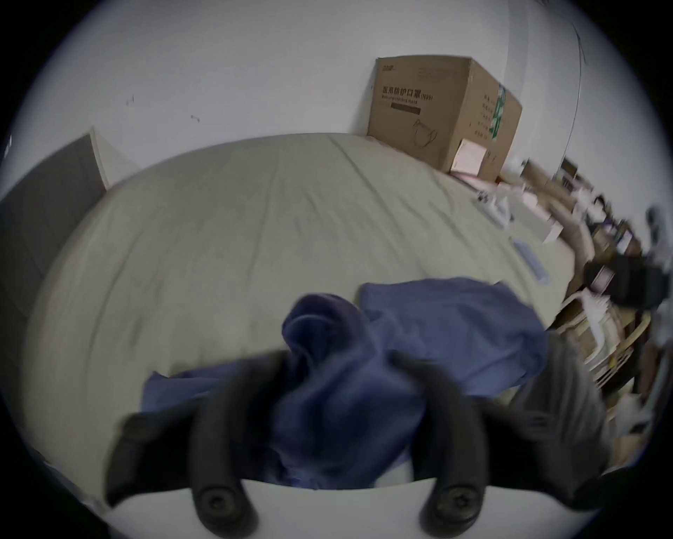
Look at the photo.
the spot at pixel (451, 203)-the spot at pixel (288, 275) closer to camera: The spot at pixel (288, 275)
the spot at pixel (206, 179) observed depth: 0.408 m
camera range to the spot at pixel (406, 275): 0.242 m
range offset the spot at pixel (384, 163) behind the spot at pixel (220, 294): 0.368 m
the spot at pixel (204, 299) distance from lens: 0.187 m
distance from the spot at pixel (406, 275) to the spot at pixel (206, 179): 0.514 m
